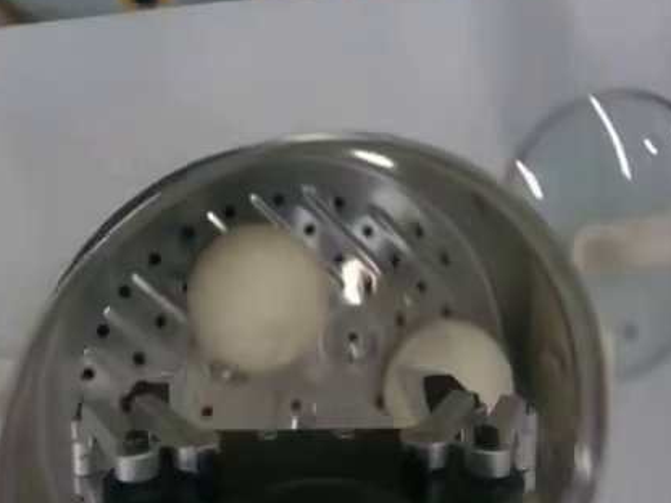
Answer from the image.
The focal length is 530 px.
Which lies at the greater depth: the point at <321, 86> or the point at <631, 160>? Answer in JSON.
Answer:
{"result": "point at <631, 160>"}
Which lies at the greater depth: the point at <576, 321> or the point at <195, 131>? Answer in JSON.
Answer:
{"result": "point at <195, 131>"}
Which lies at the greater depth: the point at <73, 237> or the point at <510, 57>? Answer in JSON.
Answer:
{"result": "point at <510, 57>"}
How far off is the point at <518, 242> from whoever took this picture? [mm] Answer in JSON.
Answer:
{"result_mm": 285}
